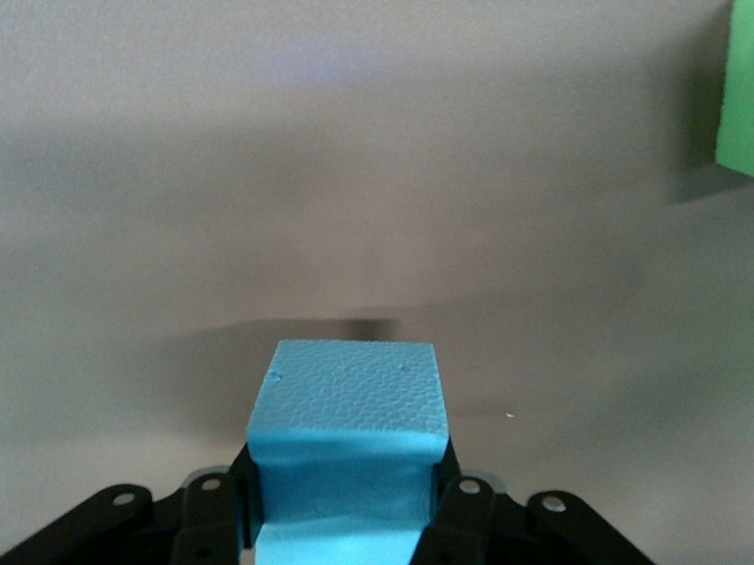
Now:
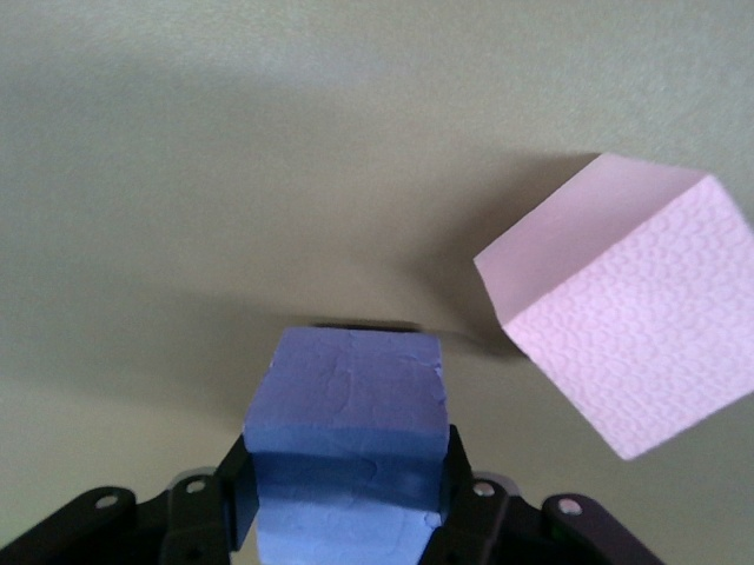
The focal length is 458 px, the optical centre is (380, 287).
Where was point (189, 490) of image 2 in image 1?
on the gripper
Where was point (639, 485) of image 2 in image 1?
out of view
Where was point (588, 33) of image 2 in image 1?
out of view
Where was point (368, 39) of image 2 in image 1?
out of view
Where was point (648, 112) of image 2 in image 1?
out of view
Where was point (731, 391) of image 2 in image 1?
out of view
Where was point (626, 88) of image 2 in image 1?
out of view
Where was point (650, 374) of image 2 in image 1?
out of view
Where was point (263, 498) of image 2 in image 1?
moved
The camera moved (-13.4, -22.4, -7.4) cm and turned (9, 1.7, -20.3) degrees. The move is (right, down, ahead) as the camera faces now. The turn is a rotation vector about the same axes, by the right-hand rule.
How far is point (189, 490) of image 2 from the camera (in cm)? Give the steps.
Match in image 1: it moves with the camera, so can't triangulate
Depth by eye ≈ 11.2 cm
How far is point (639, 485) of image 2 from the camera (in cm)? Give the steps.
Match in image 1: out of view, so can't triangulate
Depth by eye ≈ 21.2 cm
